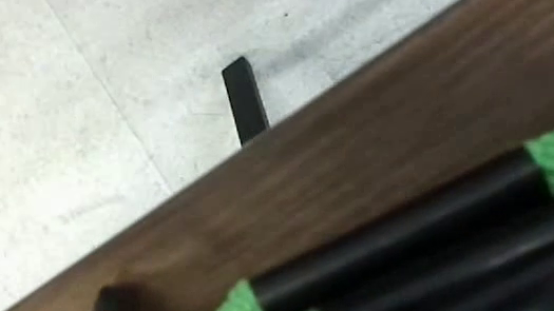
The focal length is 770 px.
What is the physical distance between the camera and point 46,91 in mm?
887

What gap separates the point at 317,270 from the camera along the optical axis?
0.443 ft

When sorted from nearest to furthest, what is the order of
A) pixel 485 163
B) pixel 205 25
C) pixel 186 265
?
pixel 485 163 < pixel 186 265 < pixel 205 25

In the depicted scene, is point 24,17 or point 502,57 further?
point 24,17

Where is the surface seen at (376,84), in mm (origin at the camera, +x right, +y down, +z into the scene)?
(18, -12, 142)

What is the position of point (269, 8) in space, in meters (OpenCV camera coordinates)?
(-0.009, -0.154, 0.837)

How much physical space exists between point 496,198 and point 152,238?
67 millimetres

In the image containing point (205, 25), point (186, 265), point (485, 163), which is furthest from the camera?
point (205, 25)

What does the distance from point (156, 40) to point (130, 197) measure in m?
0.18

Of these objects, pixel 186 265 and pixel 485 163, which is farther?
pixel 186 265

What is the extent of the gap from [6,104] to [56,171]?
96 mm

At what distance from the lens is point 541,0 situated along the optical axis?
0.14m

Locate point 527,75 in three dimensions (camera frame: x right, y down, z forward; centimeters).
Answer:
(4.2, -1.3, 13.7)

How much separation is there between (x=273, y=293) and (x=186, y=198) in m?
0.03

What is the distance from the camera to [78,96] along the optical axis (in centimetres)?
88.2

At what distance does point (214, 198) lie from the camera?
0.496ft

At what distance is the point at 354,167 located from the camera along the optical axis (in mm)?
145

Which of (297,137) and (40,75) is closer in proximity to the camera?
(297,137)

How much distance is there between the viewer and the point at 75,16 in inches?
34.24

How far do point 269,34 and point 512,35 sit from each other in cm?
71.3

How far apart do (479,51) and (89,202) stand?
2.647ft

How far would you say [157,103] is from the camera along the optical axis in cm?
86.9

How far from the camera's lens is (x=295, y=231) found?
0.489 feet
